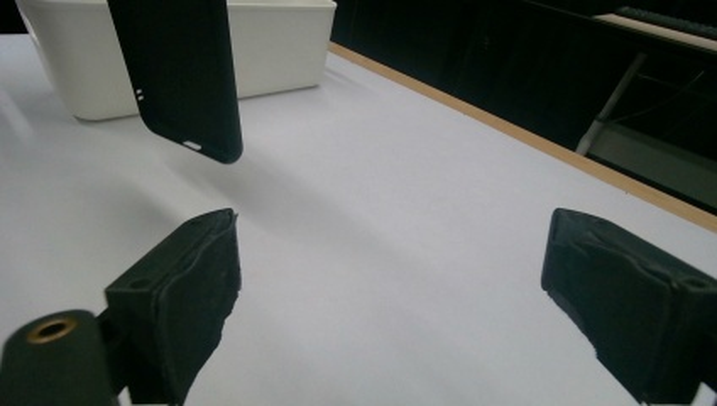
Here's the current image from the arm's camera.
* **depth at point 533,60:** 66 in.
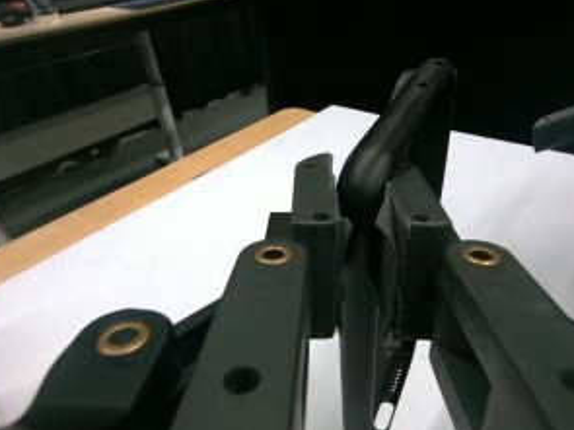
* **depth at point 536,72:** 39 in.
